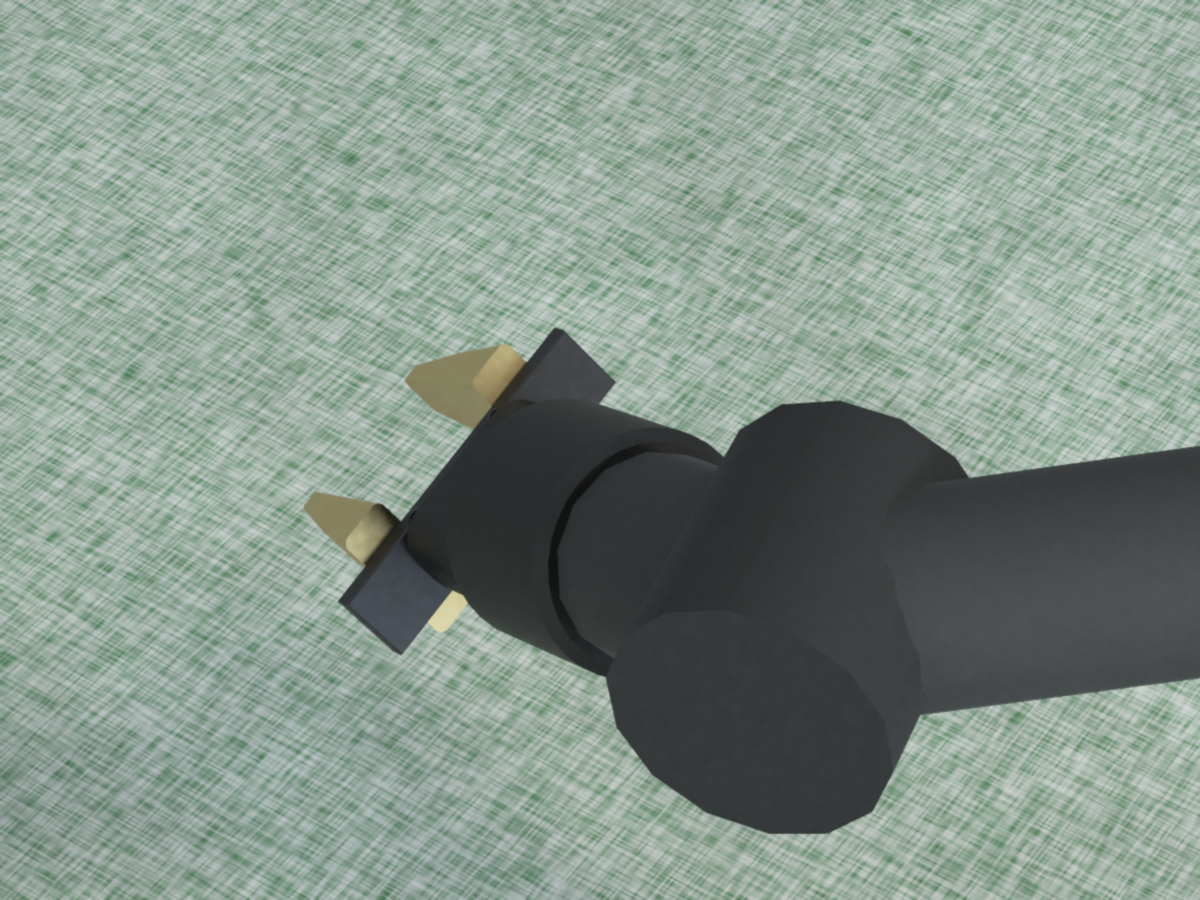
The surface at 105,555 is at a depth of 1.6 m.
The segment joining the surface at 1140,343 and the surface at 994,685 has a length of 0.8 m.
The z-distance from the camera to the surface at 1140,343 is 1.7 m.
